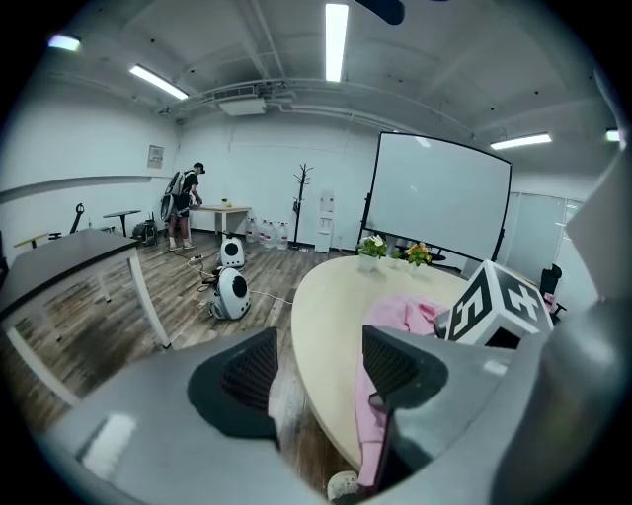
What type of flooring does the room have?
Wood-look plank flooring
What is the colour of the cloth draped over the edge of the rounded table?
The cloth is pink.
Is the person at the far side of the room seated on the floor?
No, the person is standing beside a table.
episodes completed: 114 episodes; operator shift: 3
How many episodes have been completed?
114 episodes
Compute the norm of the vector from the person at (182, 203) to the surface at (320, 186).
I get 8.4 ft.
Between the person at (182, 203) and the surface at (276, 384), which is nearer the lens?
The surface at (276, 384) sits closer.
